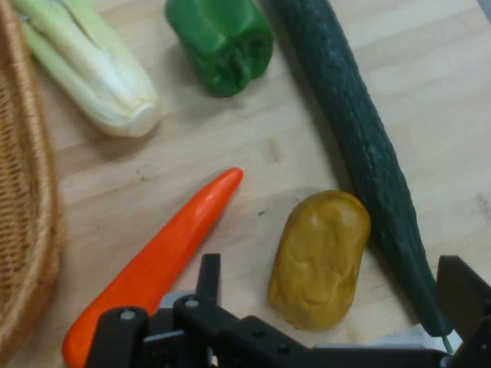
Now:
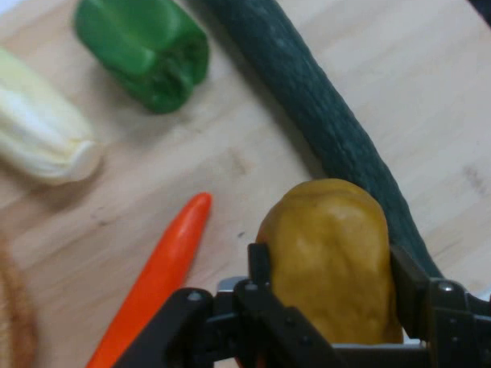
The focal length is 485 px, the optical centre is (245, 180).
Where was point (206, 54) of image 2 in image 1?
[269, 53]
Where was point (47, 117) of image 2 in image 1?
[123, 76]
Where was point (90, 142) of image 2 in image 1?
[152, 105]
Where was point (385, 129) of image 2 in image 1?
[410, 149]
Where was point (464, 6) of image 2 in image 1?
out of view
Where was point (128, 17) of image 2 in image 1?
[210, 5]
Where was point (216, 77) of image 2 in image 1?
[271, 76]
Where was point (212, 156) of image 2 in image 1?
[252, 141]
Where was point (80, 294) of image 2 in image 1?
[112, 233]
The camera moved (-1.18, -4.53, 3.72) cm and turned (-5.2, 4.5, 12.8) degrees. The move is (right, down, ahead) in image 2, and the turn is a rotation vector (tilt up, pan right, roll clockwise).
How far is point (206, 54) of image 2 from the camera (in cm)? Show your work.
Match in image 1: (269, 53)
Lens distortion: small
Without the rotation = (269, 53) rotated by (5.2, -4.5, -12.8) degrees = (197, 7)
Disparity in y = 7 − 54 = -47 px
Pixels from centre = 7 − 180 = -173 px
Depth = (focal length × move down − pixels from centre × move ahead) / disparity = (485 × (-4.53) − (-173) × 3.72) / (-47) = (-2197.05 − (-643.56)) / (-47) = -1553.49 / (-47) = 33.1 cm
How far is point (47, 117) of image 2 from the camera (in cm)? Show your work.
Match in image 1: (123, 76)
Lens distortion: small
Without the rotation = (123, 76) rotated by (5.2, -4.5, -12.8) degrees = (52, 62)
Disparity in y = 62 − 117 = -55 px
Pixels from centre = 62 − 180 = -118 px
Depth = (focal length × move down − pixels from centre × move ahead) / disparity = (485 × (-4.53) − (-118) × 3.72) / (-55) = (-2197.05 − (-438.96)) / (-55) = -1758.09 / (-55) = 32.0 cm
